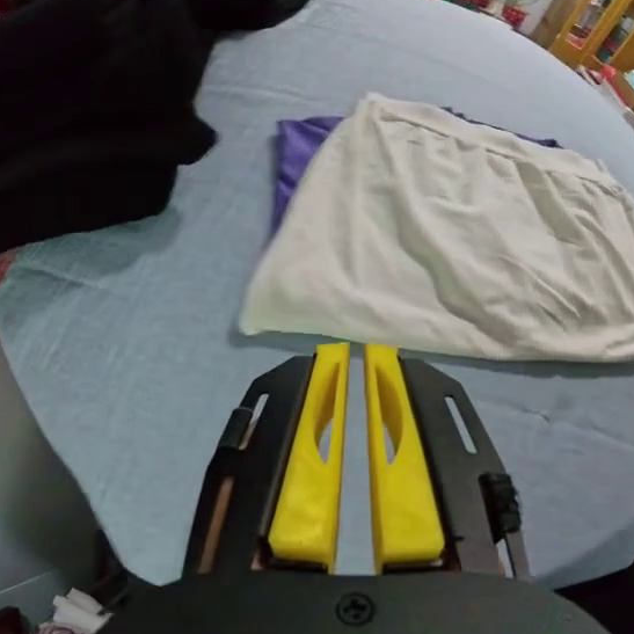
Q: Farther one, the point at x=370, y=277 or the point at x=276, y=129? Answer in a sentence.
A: My answer is the point at x=276, y=129.
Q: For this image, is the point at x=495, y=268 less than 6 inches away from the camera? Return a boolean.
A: false
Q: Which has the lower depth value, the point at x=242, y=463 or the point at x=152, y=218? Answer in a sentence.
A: The point at x=242, y=463 is the nearer one.
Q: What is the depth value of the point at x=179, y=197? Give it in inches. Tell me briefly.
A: Estimated at 11 inches.
